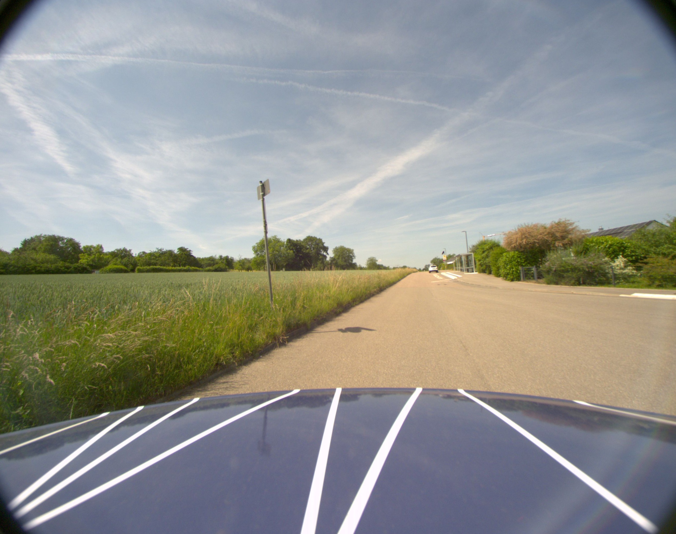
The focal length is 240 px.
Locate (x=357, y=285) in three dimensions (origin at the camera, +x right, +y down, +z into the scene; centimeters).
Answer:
(89, 78, 1135)

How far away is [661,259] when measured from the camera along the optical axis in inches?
497

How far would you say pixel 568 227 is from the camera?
1653 cm

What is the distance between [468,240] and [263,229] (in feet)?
120

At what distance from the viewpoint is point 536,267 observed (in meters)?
17.7

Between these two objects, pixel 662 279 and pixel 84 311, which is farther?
pixel 662 279

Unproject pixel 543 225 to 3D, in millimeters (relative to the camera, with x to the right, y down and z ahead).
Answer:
(15210, -3310, 17687)

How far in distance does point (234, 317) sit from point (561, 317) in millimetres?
9467

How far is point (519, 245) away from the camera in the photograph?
17.8m

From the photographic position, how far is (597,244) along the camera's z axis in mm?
17196

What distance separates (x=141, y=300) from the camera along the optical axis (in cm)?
580

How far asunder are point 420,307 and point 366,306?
2263mm

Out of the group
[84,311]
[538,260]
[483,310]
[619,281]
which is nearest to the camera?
[84,311]

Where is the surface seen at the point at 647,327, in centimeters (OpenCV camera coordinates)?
(793, 148, 611)

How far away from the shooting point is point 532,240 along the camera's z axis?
1715 cm

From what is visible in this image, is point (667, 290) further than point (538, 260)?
No

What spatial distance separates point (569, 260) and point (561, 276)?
1.11 meters

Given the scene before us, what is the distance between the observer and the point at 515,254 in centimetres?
1842

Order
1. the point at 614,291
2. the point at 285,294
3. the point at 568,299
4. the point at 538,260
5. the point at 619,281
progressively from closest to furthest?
the point at 285,294 → the point at 568,299 → the point at 614,291 → the point at 619,281 → the point at 538,260

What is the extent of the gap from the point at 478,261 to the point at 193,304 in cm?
3110

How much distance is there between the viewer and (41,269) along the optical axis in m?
44.4

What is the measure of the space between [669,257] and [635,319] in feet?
33.1
